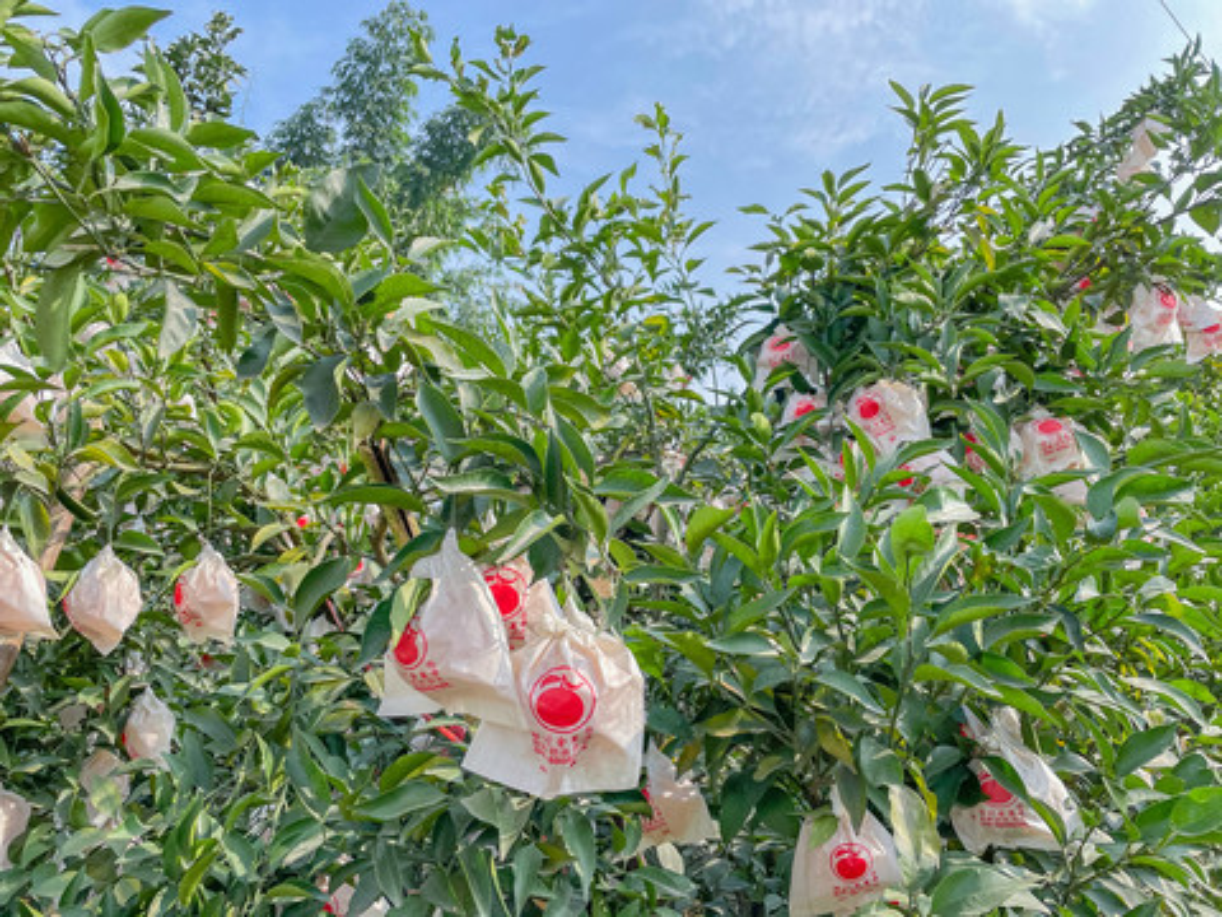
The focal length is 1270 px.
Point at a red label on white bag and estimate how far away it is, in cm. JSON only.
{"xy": [563, 714], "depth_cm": 101.4}
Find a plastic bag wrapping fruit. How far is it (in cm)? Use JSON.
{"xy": [568, 711], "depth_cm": 101.3}
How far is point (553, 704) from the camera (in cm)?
101.5
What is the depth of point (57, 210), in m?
0.991
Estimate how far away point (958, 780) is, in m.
1.263
